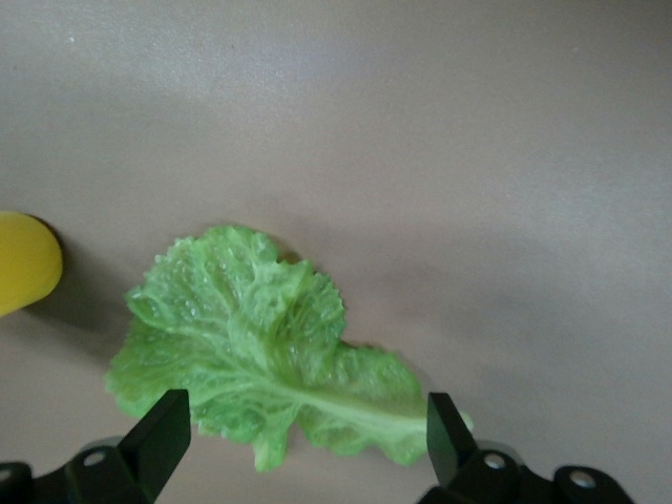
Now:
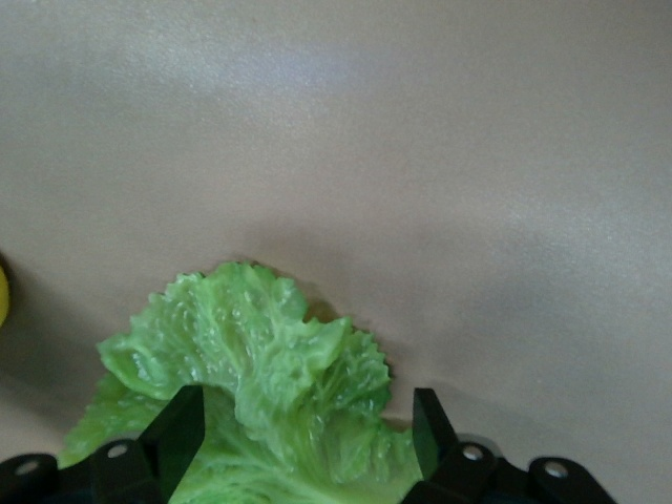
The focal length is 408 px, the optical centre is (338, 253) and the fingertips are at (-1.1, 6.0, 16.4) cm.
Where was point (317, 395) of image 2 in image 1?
[290, 323]
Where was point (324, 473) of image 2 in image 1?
[299, 379]
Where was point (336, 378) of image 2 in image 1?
[304, 311]
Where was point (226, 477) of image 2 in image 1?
[225, 386]
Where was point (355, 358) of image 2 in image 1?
[317, 294]
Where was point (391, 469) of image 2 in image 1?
[350, 376]
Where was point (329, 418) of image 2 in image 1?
[300, 339]
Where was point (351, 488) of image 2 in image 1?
[320, 390]
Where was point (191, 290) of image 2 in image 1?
[187, 250]
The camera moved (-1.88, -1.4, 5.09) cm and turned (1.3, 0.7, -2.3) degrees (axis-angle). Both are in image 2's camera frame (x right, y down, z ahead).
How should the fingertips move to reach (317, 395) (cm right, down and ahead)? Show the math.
In image 1: (290, 323)
Lens distortion: small
Without the rotation = (290, 323) rotated by (-1.3, -0.7, 2.3) degrees = (282, 331)
Parallax in y = 331 - 395 = -64 px
Pixels from centre = 331 - 253 = 78 px
Depth = (focal length * move down - pixels from centre * move ahead) / parallax = (408 * (-1.4) - 78 * 5.09) / (-64) = (-571.2 - 397.02) / (-64) = -968.22 / (-64) = 15.1 cm
Right of the camera = (x - centre x) * depth / focal length = (317 - 338) * 15.1 / 408 = -0.8 cm
Down from the camera = (y - centre y) * depth / focal length = (395 - 253) * 15.1 / 408 = 5.3 cm
From the fingertips = (right, down, depth) - fingertips = (-0.8, 5.3, 15.1) - (-1.1, 6.0, 16.4) = (0.3, -0.7, -1.3) cm
Would closing now pinch that exact spot? yes
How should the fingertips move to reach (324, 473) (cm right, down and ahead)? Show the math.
In image 1: (299, 379)
Lens distortion: small
Without the rotation = (299, 379) rotated by (-1.3, -0.7, 2.3) degrees = (288, 388)
Parallax in y = 388 - 473 = -85 px
Pixels from centre = 388 - 253 = 135 px
Depth = (focal length * move down - pixels from centre * move ahead) / parallax = (408 * (-1.4) - 135 * 5.09) / (-85) = (-571.2 - 687.15) / (-85) = -1258.35 / (-85) = 14.8 cm
Right of the camera = (x - centre x) * depth / focal length = (324 - 338) * 14.8 / 408 = -0.5 cm
Down from the camera = (y - centre y) * depth / focal length = (473 - 253) * 14.8 / 408 = 8.0 cm
From the fingertips = (right, down, depth) - fingertips = (-0.5, 8.0, 14.8) - (-1.1, 6.0, 16.4) = (0.6, 2.0, -1.6) cm
Would closing now pinch that exact spot? no
